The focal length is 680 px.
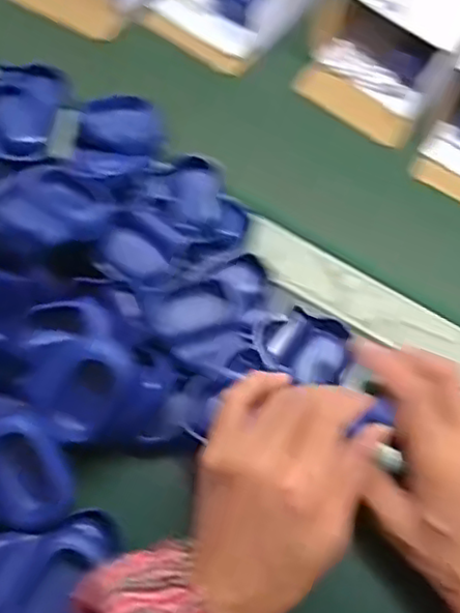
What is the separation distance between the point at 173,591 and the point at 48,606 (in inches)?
2.86

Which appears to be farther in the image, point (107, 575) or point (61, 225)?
point (61, 225)

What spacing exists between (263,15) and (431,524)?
1.288 ft

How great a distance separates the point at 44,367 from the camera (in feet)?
1.24

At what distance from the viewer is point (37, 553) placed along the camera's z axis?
0.36 m

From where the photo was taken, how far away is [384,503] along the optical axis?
356 millimetres

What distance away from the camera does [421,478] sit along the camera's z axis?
14.04 inches

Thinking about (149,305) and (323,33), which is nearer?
(149,305)

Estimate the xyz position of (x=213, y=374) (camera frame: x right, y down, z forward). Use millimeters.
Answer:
(-9, 39, 397)

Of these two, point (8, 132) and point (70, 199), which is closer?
point (70, 199)

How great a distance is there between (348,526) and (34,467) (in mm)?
165

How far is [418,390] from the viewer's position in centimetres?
36.4

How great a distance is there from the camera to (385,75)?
53.3 centimetres

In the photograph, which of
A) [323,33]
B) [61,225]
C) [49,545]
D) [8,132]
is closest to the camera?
[49,545]

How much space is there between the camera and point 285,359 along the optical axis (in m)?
0.41

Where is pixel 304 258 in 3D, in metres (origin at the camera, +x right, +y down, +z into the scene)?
(0.051, -0.033, 0.458)

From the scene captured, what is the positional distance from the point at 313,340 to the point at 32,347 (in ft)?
0.54

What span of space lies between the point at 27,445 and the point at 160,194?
0.18 m

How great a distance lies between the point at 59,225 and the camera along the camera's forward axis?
404 mm

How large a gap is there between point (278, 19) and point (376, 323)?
25.6 centimetres

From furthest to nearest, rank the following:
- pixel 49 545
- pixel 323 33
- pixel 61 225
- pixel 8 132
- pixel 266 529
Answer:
pixel 323 33, pixel 8 132, pixel 61 225, pixel 49 545, pixel 266 529

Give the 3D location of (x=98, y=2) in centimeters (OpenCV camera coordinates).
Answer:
(-10.3, -24.2, 53.9)

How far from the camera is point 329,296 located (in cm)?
44.9
